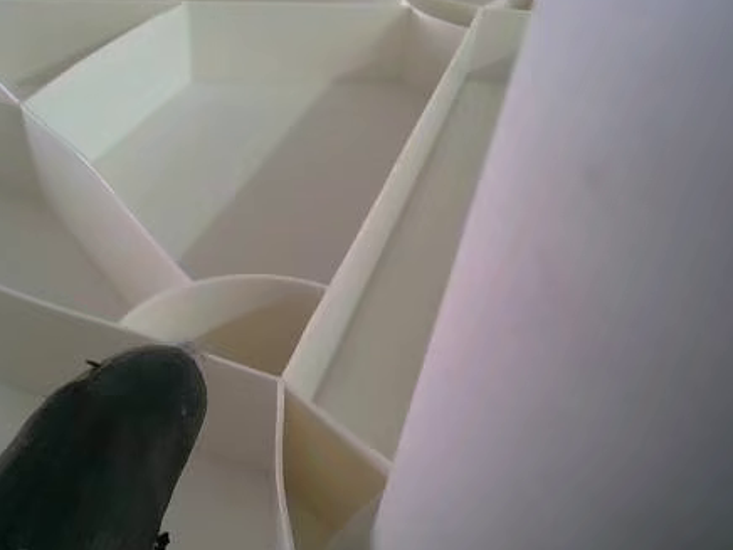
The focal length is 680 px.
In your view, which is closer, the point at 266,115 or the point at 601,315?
the point at 601,315

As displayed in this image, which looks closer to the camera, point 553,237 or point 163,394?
point 553,237

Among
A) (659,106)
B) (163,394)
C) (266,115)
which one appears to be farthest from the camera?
(266,115)

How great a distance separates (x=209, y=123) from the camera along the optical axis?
245 mm

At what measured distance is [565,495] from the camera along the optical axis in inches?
2.33

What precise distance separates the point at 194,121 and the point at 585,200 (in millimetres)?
215

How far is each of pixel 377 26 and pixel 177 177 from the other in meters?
0.122

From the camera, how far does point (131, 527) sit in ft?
0.227

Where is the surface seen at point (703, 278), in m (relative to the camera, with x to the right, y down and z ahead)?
(0.024, 0.000, 0.050)

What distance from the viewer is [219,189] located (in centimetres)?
21.2

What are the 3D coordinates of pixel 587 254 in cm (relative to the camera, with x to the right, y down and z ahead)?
(1.6, -0.1, 5.1)

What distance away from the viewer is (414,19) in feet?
0.960

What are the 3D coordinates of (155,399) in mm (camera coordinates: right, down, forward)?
(-25, 15, 80)

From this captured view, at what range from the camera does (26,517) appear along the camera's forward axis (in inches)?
2.32

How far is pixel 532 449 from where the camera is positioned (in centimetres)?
5.9

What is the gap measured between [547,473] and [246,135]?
0.204m

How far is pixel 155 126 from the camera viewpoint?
0.237 metres

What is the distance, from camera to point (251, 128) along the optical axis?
0.808 feet

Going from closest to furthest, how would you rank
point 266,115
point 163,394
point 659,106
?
point 659,106, point 163,394, point 266,115

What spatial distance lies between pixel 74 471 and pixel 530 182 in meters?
0.050

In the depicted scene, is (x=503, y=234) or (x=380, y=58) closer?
(x=503, y=234)

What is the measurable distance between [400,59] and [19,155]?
0.156 m
